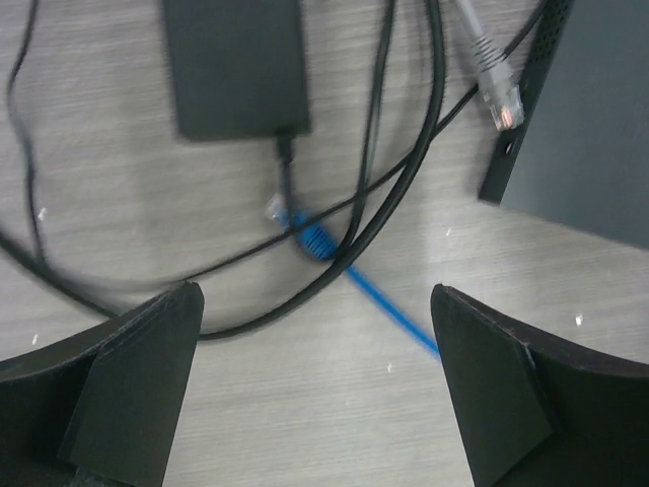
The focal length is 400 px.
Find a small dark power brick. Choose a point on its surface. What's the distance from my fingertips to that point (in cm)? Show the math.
Where the fingertips would meet: pixel (316, 294), depth ≈ 14.9 cm
Small dark power brick: pixel (235, 50), depth ≈ 16.7 cm
Ahead = object depth − fingertip depth = 16.7 − 14.9 = 1.8 cm
Right of the fingertips ≈ -3.5 cm
Down from the fingertips ≈ -10.1 cm
Total distance = √(ahead² + right² + down²) = √(1.8² + (-3.5)² + (-10.1)²) = 10.8 cm
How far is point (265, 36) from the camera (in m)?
0.166
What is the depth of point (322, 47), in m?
0.196
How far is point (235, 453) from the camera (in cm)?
24.2
